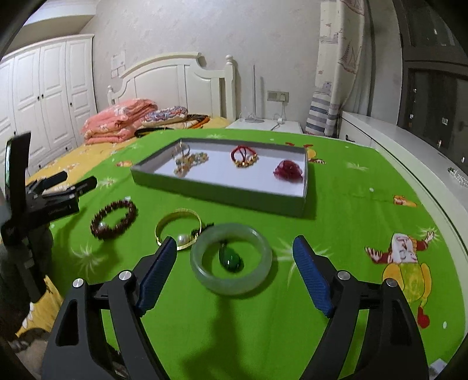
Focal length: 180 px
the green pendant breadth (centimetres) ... 2
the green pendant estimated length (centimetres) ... 3
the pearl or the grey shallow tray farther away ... grey shallow tray
